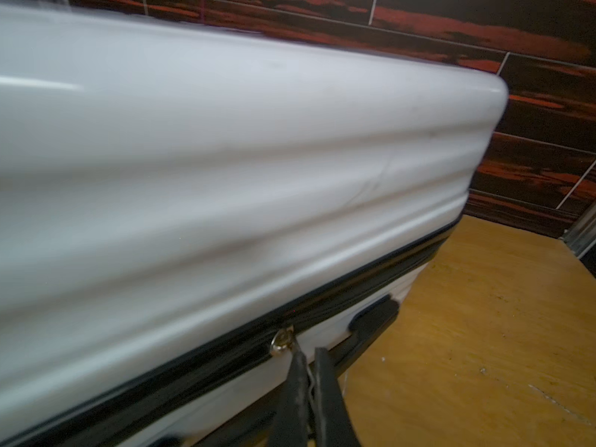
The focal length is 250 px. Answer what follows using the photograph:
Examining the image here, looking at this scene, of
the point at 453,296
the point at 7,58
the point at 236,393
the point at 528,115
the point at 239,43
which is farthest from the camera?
the point at 528,115

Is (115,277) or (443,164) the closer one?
(115,277)

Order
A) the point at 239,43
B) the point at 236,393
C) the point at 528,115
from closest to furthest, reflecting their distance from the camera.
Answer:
the point at 239,43, the point at 236,393, the point at 528,115

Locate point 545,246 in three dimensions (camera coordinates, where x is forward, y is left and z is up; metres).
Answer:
(0.492, -0.489, -0.042)

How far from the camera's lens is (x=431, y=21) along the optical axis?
1.332 feet

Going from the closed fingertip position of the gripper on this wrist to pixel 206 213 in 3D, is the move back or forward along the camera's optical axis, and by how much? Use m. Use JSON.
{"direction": "back", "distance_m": 0.021}

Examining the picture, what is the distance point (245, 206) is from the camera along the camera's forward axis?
0.262ft

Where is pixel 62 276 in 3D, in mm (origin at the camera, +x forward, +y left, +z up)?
(61, 57, -12)

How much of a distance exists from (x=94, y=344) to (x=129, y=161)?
5.0 centimetres

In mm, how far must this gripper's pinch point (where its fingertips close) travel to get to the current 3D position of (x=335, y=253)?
46

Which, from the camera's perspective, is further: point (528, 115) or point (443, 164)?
point (528, 115)

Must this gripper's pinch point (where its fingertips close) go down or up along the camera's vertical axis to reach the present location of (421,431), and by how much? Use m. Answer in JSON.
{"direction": "down", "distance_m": 0.117}

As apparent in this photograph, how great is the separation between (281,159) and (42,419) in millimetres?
97

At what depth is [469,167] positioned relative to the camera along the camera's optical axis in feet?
0.50

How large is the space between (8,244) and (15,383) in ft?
0.12

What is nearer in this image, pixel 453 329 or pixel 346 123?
pixel 346 123

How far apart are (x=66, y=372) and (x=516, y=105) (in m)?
0.62

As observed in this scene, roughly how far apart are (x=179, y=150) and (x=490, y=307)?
16.74 inches

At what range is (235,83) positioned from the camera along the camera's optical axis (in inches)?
2.65

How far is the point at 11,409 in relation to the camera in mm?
65

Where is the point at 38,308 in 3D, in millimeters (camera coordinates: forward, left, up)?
(61, 62, -19)

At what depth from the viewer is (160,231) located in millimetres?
69

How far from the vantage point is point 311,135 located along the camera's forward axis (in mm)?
83

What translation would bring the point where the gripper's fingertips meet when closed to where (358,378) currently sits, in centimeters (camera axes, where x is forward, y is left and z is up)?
(14.6, -5.7, -8.9)

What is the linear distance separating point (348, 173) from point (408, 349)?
25.2 cm

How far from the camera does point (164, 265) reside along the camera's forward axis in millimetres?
73

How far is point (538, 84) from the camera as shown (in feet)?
1.34
